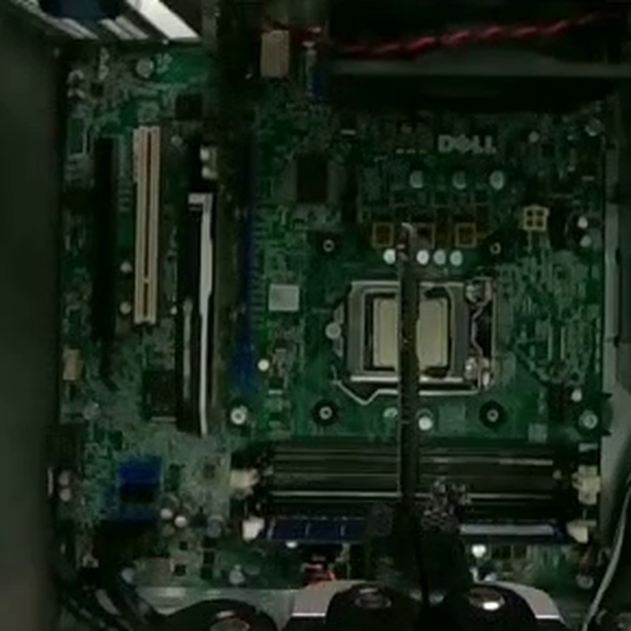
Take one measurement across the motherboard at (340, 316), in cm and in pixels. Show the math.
Actual size ≈ 24.4 cm
Edges: (64, 316), (603, 316)
Apparent size = 603 − 64 = 539 px
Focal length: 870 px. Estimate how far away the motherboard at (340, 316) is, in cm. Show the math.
Distance = focal length × actual size ÷ apparent size = 870 × 24.4 ÷ 539 = 39.4 cm
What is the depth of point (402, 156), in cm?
39.2
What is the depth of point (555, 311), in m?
0.39
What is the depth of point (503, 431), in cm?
39.1
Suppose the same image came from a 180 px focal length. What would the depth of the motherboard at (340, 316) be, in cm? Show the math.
Distance = focal length × actual size ÷ apparent size = 180 × 24.4 ÷ 539 = 8.1 cm
